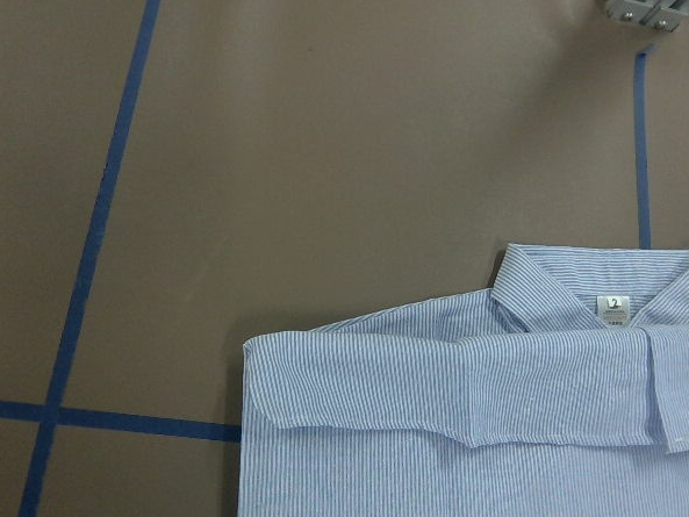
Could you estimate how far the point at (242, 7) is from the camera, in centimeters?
About 41.2 cm
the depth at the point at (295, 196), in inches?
About 14.9 in
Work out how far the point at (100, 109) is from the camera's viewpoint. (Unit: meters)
About 0.374 m
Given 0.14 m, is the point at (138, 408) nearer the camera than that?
No
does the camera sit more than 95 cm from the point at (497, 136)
No
